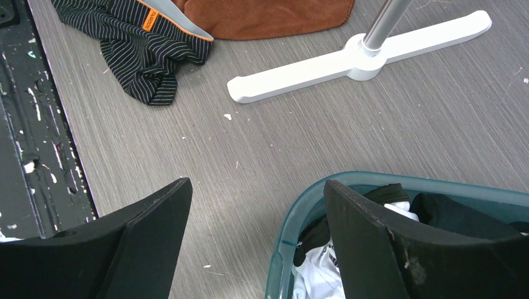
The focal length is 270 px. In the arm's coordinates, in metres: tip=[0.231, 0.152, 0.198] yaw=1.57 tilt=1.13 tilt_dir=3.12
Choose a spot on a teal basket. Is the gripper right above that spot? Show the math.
Teal basket: at (504, 204)
Going straight down, the gripper lands at: (248, 206)
Gap right in the image: about 0.242 m
Gap up in the image: about -0.002 m
Image right, in the arm's axes = (cos(yaw), sin(yaw)) = (cos(1.57), sin(1.57)) = (0.001, 1.000)
Image up, in the arm's axes = (-sin(yaw), cos(yaw)) = (-1.000, 0.001)
Move = gap right * image right + gap up * image up = 0.242 * (0.001, 1.000) + (-0.002) * (-1.000, 0.001) = (0.002, 0.242) m
Target = tip + move = (0.231, 0.152) + (0.002, 0.242) = (0.233, 0.394) m
Length of the move = sqrt(0.002^2 + 0.242^2) = 0.242 m
Lined up (within 0.02 m)? 0.242 >= 0.02, so no
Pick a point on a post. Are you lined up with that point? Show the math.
Post: at (386, 15)
Going straight down, the gripper lands at: (248, 206)
Gap right in the image: about 0.142 m
Gap up in the image: about 0.193 m
Image right, in the arm's axes = (cos(yaw), sin(yaw)) = (cos(1.57), sin(1.57)) = (0.001, 1.000)
Image up, in the arm's axes = (-sin(yaw), cos(yaw)) = (-1.000, 0.001)
Move = gap right * image right + gap up * image up = 0.142 * (0.001, 1.000) + 0.193 * (-1.000, 0.001) = (-0.193, 0.142) m
Target = tip + move = (0.231, 0.152) + (-0.193, 0.142) = (0.038, 0.294) m
Length of the move = sqrt((-0.193)^2 + 0.142^2) = 0.240 m
Lined up (within 0.02 m)? 0.240 >= 0.02, so no
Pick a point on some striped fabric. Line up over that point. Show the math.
Striped fabric: at (148, 43)
Going straight down, the gripper lands at: (248, 206)
Gap right in the image: about -0.121 m
Gap up in the image: about 0.183 m
Image right, in the arm's axes = (cos(yaw), sin(yaw)) = (cos(1.57), sin(1.57)) = (0.001, 1.000)
Image up, in the arm's axes = (-sin(yaw), cos(yaw)) = (-1.000, 0.001)
Move = gap right * image right + gap up * image up = -0.121 * (0.001, 1.000) + 0.183 * (-1.000, 0.001) = (-0.183, -0.121) m
Target = tip + move = (0.231, 0.152) + (-0.183, -0.121) = (0.048, 0.031) m
Length of the move = sqrt((-0.183)^2 + (-0.121)^2) = 0.219 m
Lined up before the move (within 0.02 m)? 0.219 >= 0.02, so no
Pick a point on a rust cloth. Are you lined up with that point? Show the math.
Rust cloth: at (239, 20)
Going straight down, the gripper lands at: (248, 206)
Gap right in the image: about -0.015 m
Gap up in the image: about 0.238 m
Image right, in the arm's axes = (cos(yaw), sin(yaw)) = (cos(1.57), sin(1.57)) = (0.001, 1.000)
Image up, in the arm's axes = (-sin(yaw), cos(yaw)) = (-1.000, 0.001)
Move = gap right * image right + gap up * image up = -0.015 * (0.001, 1.000) + 0.238 * (-1.000, 0.001) = (-0.238, -0.015) m
Target = tip + move = (0.231, 0.152) + (-0.238, -0.015) = (-0.007, 0.137) m
Length of the move = sqrt((-0.238)^2 + (-0.015)^2) = 0.238 m
Lined up (within 0.02 m)? 0.238 >= 0.02, so no
